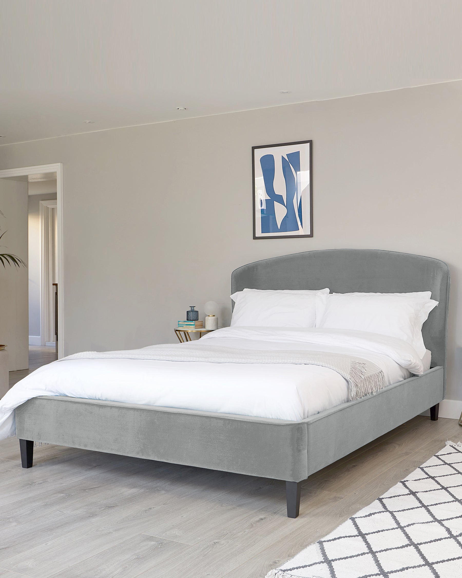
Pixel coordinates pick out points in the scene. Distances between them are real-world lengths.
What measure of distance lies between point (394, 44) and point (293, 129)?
1.41m

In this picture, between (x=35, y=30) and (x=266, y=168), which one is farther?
(x=266, y=168)

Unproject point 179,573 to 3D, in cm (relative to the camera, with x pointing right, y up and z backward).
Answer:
(-17, -96, -198)

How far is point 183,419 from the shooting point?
269cm

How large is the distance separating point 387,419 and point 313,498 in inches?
31.1

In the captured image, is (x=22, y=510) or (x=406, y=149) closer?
(x=22, y=510)

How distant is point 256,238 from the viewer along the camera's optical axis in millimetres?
5156

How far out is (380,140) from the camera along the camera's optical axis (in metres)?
4.65

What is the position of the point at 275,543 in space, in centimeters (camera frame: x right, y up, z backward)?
(17, -96, -221)

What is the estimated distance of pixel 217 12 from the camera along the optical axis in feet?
10.8

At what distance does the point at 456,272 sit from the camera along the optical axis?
4.36 m

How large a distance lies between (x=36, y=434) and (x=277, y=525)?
146 cm

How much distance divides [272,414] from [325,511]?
1.54 ft

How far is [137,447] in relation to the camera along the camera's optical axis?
2828mm

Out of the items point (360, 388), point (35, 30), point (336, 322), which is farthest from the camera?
point (336, 322)

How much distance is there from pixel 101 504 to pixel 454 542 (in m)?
1.49

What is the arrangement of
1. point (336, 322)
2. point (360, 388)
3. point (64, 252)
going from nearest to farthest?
point (360, 388), point (336, 322), point (64, 252)

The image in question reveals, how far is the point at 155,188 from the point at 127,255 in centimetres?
72

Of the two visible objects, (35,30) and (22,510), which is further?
(35,30)

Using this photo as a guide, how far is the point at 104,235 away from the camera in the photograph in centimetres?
593

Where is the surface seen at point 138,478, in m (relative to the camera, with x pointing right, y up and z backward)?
(-0.48, -0.97, -3.02)

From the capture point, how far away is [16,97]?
479cm

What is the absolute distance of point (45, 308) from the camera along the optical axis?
9367 millimetres
